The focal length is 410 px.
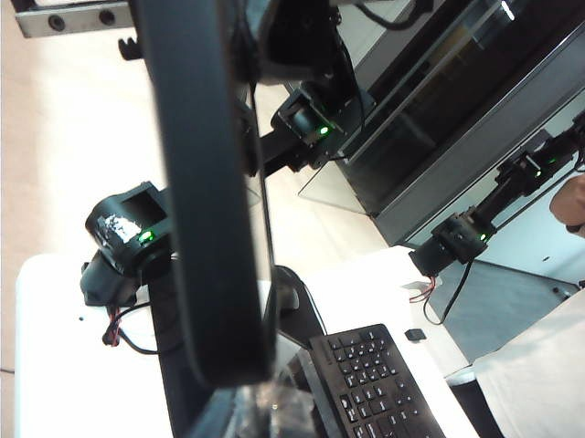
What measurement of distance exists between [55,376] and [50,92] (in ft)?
5.836

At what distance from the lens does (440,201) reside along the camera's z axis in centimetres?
312.5

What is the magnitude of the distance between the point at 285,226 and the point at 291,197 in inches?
13.75

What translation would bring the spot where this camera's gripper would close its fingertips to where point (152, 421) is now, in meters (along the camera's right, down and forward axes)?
(-0.134, 0.157, 0.310)

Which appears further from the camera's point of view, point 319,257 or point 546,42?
point 546,42

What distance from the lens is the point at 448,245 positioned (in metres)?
0.755

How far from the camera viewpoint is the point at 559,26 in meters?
2.735

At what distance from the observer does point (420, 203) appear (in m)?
3.224

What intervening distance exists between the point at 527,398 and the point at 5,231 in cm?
140.1

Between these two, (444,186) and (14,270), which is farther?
(444,186)

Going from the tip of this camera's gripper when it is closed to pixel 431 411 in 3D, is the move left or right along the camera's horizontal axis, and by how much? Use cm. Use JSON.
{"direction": "right", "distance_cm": 20.3}

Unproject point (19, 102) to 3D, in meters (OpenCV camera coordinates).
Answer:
(-1.098, -0.461, 1.626)

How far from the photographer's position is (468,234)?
735 mm

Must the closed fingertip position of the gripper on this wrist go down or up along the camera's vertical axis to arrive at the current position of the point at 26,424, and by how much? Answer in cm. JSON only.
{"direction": "down", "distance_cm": 12.9}

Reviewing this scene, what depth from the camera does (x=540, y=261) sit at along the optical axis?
14.672ft

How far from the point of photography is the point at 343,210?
3029mm

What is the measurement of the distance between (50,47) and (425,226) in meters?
2.677

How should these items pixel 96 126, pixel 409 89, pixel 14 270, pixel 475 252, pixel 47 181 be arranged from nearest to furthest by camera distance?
pixel 475 252 → pixel 14 270 → pixel 47 181 → pixel 96 126 → pixel 409 89

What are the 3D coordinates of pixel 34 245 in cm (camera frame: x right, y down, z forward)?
(-80.3, 7.5, 125.9)

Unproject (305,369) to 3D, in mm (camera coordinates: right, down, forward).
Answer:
(7, 204, 567)

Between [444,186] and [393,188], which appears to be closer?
[444,186]

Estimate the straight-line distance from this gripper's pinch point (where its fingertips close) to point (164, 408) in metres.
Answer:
0.381

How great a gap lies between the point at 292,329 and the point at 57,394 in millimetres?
316

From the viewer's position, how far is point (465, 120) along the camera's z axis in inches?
122.10

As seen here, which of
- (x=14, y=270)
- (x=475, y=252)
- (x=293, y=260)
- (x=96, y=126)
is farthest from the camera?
(x=293, y=260)

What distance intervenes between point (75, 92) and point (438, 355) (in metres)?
2.392

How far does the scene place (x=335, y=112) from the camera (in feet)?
1.663
